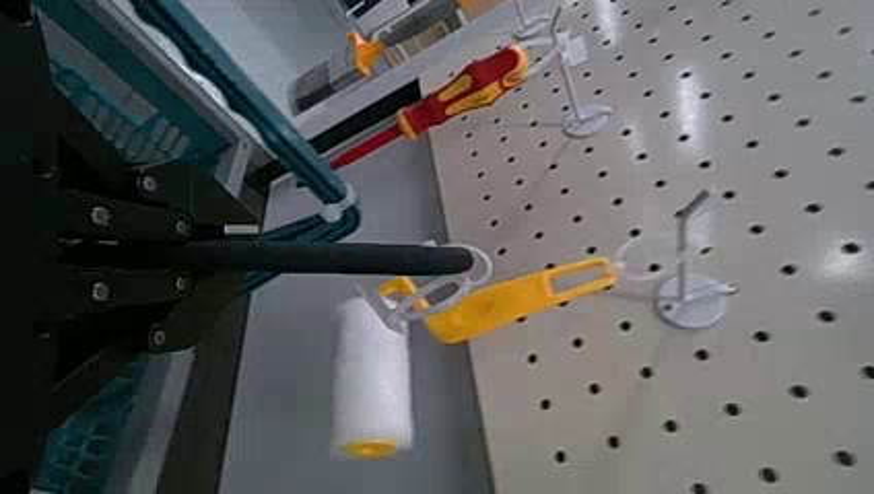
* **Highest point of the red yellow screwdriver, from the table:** 12 cm
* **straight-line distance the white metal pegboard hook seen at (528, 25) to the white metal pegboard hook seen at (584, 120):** 17 cm
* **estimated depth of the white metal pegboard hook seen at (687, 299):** 24 cm
